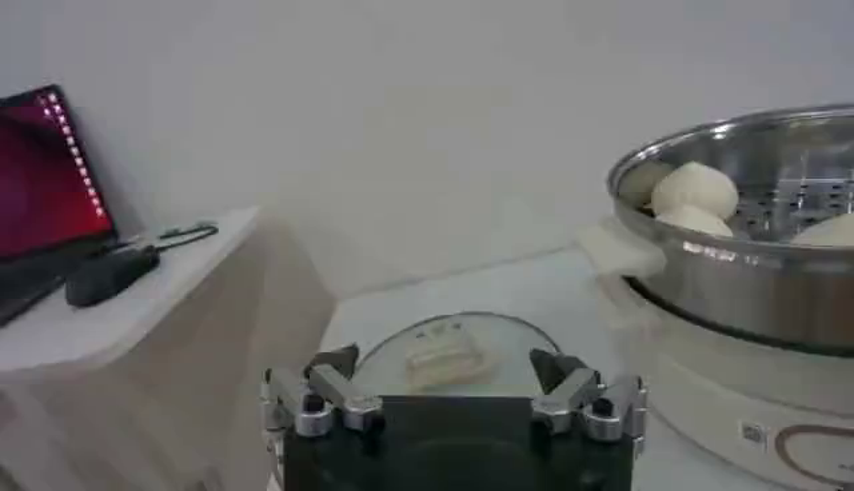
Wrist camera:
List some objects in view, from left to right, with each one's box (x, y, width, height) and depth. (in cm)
- black laptop: [0, 85, 116, 241]; 73.5 cm
- black computer mouse: [65, 247, 95, 60]; 51.2 cm
- white electric cooker: [320, 250, 534, 241]; 33.9 cm
- clear glass lid: [352, 312, 208, 84]; 51.6 cm
- white electric cooker: [576, 104, 278, 387]; 28.1 cm
- silver metal steamer: [607, 105, 247, 251]; 45.2 cm
- white steamed bun: [653, 161, 85, 59]; 42.3 cm
- white steamed bun: [657, 204, 76, 33]; 37.0 cm
- white steamed bun: [791, 213, 63, 34]; 30.1 cm

